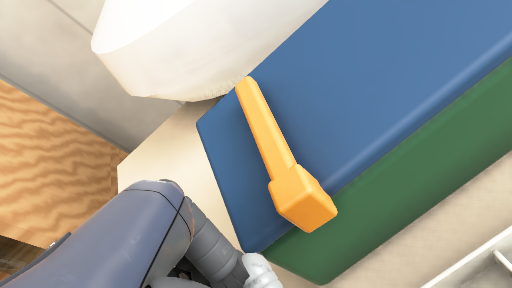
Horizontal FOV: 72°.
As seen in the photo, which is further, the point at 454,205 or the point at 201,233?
the point at 454,205

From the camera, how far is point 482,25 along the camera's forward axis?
183 mm

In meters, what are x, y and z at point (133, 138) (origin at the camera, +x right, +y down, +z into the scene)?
(-0.419, -0.019, 1.195)

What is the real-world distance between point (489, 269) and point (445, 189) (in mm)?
53

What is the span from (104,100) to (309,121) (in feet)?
3.293

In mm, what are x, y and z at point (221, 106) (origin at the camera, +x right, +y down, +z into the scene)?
(-29, -31, 291)

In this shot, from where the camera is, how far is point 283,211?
17.5 cm

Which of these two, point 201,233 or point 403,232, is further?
point 403,232

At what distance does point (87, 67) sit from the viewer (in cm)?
100.9

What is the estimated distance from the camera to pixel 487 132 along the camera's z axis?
0.692 feet

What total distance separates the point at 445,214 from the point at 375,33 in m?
0.134

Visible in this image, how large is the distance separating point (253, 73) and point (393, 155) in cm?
13.6

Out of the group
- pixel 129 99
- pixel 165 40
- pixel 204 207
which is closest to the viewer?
pixel 165 40

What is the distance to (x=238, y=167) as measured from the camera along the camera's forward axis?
9.49 inches

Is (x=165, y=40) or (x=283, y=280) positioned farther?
(x=165, y=40)

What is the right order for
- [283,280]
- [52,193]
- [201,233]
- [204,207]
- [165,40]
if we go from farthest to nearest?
[52,193]
[204,207]
[165,40]
[283,280]
[201,233]

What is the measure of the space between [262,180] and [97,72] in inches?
37.79

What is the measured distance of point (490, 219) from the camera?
227mm

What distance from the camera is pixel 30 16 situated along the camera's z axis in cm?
89.0

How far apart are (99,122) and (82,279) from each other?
3.755 feet

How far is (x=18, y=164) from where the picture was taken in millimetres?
682

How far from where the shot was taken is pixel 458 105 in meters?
0.189

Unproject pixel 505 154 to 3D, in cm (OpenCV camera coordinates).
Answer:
(16.8, 0.7, 23.5)
